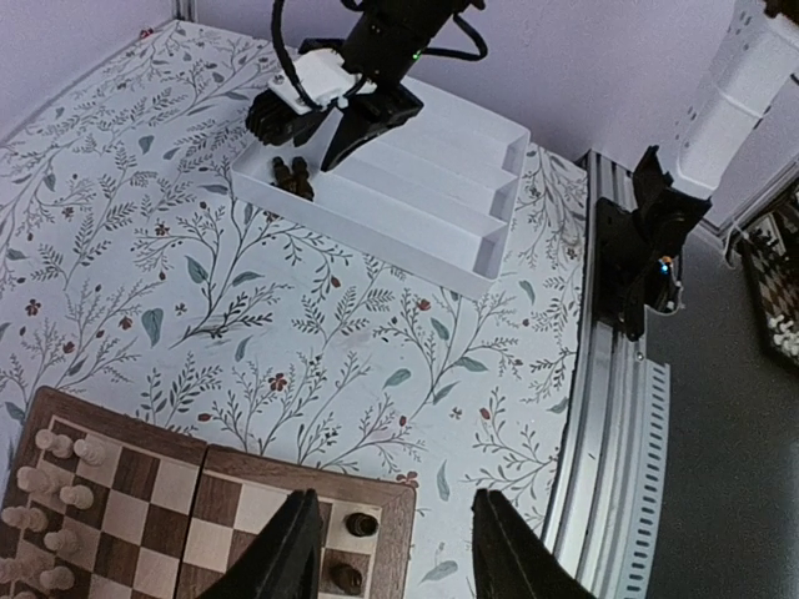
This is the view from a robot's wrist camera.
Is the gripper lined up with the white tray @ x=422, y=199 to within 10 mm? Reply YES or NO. NO
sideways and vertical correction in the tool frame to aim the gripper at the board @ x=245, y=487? Left: 98 mm / down: 130 mm
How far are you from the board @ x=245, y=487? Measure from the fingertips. 193 mm
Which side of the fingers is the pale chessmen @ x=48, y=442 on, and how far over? Left: 217 mm
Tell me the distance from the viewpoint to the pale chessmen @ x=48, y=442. 192 mm
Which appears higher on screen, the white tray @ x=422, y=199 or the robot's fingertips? The white tray @ x=422, y=199
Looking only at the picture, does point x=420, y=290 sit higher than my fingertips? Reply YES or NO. YES
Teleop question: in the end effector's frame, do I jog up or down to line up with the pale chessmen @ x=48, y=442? Down
